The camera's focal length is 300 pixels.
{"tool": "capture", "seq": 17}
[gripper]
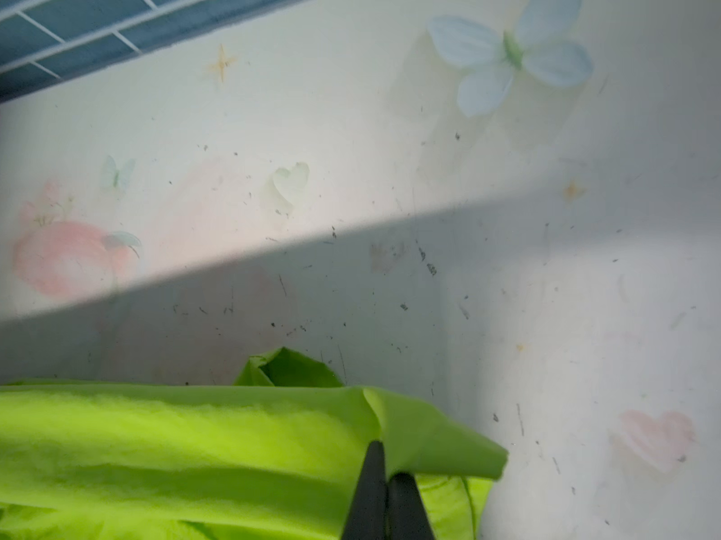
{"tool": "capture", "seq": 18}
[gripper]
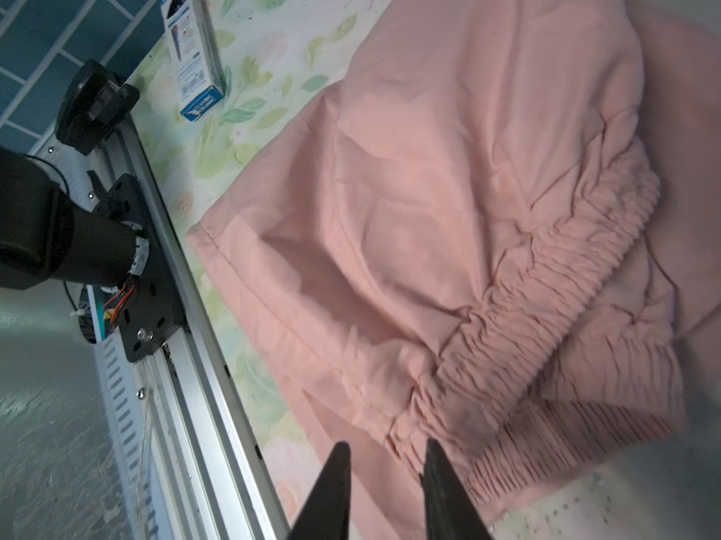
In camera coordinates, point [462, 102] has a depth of 6.2 in.
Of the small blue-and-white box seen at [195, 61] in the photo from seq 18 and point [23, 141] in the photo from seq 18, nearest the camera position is the small blue-and-white box seen at [195, 61] in the photo from seq 18.
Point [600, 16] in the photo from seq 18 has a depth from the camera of 5.1 in.
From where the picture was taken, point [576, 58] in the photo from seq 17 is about 8.0 in away.
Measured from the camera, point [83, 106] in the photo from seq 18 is 15.6 in away.
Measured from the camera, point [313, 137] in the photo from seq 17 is 10.2 in away.
